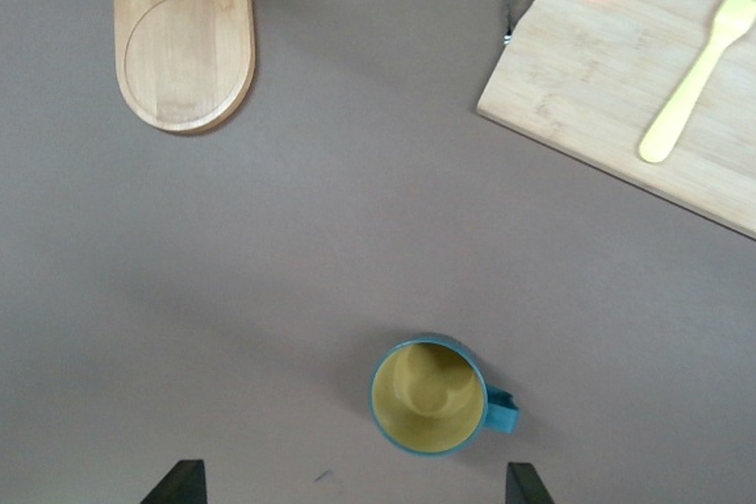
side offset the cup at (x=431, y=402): 0.048 m to the right
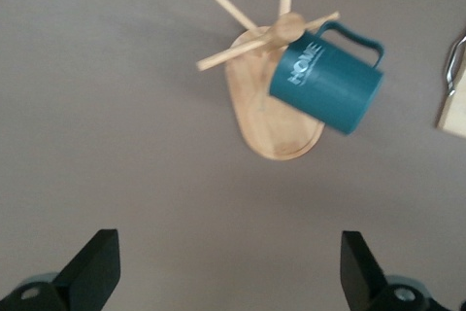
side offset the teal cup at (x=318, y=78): 0.074 m to the right
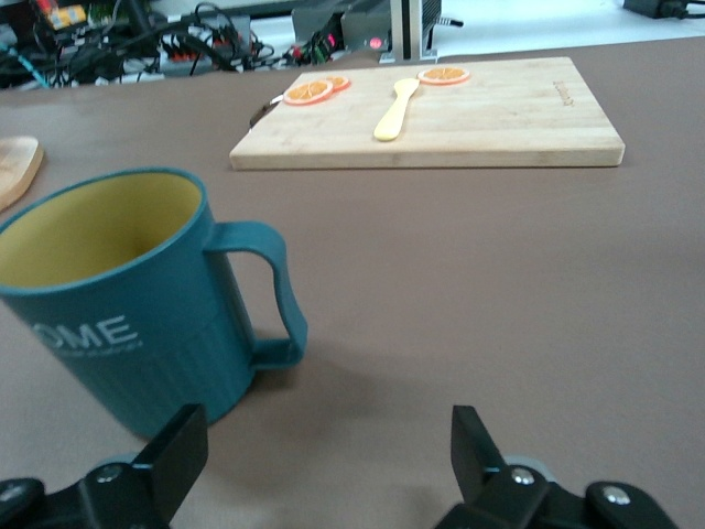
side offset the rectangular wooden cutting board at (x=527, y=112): 0.165 m to the right
